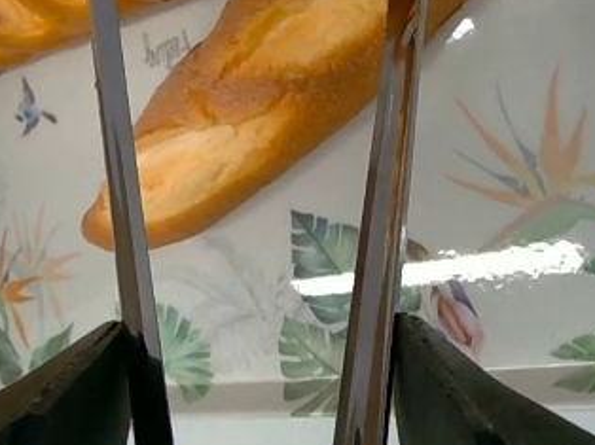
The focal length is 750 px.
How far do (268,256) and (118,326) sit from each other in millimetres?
203

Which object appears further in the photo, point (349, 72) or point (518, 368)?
point (518, 368)

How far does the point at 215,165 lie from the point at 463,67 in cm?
9.9

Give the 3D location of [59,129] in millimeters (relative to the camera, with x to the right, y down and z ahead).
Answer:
(-122, -47, 382)

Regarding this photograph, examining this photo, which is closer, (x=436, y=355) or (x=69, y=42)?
(x=436, y=355)

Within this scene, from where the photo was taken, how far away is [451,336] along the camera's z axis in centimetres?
30.9

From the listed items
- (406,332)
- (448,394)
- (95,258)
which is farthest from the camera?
(95,258)

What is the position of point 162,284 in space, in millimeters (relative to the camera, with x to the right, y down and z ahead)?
(-68, 32, 378)

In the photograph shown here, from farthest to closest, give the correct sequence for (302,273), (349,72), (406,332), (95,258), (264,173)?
(95,258) > (302,273) > (264,173) > (349,72) > (406,332)

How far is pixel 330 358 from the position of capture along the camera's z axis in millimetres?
342

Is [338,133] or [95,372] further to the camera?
[338,133]

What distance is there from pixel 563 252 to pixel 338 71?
107 mm

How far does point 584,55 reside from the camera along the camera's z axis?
0.829ft

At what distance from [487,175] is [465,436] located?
0.204 meters

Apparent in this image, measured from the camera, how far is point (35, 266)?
0.427 m

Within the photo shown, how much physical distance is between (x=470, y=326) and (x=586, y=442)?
22.1 centimetres

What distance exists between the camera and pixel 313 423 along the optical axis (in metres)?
0.360

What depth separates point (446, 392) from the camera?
101 mm

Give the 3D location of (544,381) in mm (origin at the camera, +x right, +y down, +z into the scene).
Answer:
(97, 63, 294)

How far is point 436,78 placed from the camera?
0.914 ft

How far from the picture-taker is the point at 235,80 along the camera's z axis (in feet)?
0.879

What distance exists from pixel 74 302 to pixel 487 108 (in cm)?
25.8

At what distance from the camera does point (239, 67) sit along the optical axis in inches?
10.44
